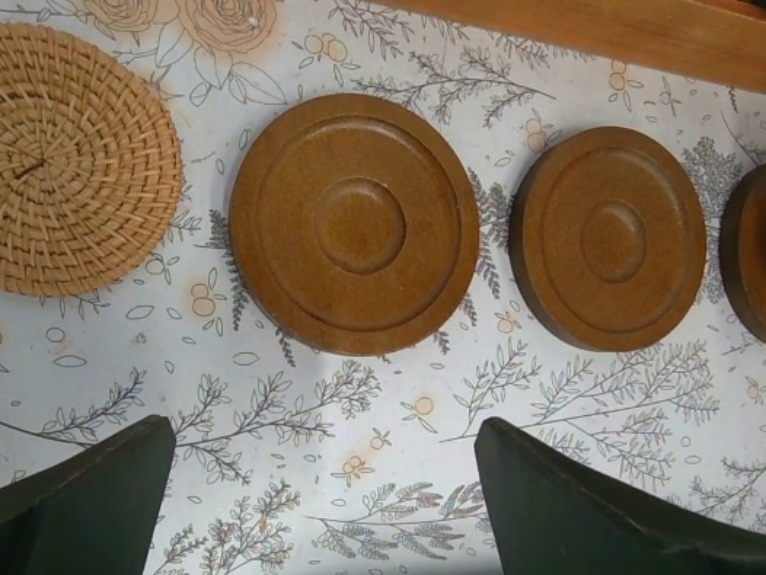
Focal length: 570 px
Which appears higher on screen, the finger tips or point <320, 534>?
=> The finger tips.
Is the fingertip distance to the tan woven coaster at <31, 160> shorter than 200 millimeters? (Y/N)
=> Y.
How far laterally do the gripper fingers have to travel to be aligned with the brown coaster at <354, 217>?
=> Right by 1.2 centimeters.
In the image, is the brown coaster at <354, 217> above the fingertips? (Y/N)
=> Y.
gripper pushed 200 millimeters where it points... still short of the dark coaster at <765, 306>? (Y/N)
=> N.
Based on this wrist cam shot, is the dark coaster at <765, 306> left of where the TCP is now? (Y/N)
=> N.
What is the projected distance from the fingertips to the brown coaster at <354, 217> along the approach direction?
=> 11.7 centimeters.
